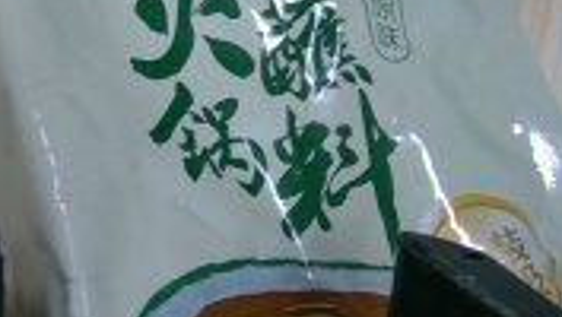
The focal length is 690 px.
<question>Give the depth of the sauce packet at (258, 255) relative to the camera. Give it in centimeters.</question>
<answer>10.9 centimeters</answer>
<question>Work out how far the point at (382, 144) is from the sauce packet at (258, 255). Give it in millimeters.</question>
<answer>34 millimeters</answer>
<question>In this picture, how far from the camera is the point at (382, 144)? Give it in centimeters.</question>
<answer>13.0 centimeters</answer>
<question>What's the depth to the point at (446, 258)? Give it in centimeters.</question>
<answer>8.8 centimeters</answer>
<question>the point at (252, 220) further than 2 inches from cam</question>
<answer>yes</answer>
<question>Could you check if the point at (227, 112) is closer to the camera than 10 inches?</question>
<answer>yes</answer>
